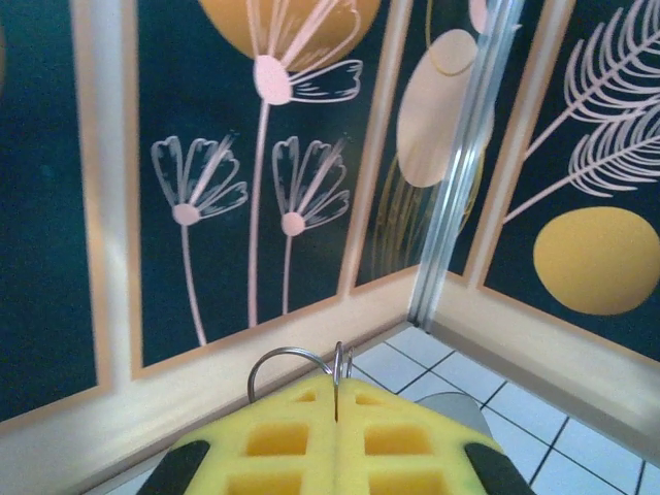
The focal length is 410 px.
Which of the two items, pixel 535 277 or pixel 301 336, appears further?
pixel 535 277

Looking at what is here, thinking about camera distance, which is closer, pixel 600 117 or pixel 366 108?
pixel 366 108

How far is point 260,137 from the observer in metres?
0.429

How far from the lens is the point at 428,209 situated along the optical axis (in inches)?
30.12

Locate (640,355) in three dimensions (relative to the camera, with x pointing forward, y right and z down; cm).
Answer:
(62.8, 48.7, 16.4)

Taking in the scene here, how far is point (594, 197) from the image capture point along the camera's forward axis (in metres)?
0.635

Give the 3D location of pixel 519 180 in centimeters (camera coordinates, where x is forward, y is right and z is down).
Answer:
(70.7, 33.3, -12.0)

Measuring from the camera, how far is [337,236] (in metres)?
0.592

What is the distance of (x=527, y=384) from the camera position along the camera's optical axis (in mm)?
755

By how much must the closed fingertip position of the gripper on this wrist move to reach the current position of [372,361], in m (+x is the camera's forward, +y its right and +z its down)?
(0.591, 0.074, 0.153)

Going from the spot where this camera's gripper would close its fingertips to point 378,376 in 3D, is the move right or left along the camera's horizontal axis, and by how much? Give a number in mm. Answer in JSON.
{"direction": "right", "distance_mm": 80}

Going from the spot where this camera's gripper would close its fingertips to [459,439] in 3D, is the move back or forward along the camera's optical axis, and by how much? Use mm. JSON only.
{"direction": "back", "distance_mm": 29}

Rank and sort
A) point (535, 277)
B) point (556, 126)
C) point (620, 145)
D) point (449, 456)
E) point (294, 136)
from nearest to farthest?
point (449, 456), point (294, 136), point (620, 145), point (556, 126), point (535, 277)

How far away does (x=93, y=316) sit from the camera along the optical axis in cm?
36.6

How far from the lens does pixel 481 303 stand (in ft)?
2.600

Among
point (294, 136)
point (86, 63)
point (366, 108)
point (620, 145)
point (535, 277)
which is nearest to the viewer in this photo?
point (86, 63)

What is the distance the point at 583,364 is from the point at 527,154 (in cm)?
36.9

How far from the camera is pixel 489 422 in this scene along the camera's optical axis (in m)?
0.592

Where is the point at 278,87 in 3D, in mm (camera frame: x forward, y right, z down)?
(422, -51, -169)

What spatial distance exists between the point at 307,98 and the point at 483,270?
0.501 metres

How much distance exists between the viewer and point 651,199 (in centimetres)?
58.7

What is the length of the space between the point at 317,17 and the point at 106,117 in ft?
0.786

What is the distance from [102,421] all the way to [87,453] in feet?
0.118

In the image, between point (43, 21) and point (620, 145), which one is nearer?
point (43, 21)

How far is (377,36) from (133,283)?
15.74 inches

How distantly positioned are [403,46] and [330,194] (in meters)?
0.220

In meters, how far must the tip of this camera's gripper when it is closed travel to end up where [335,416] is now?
0.022
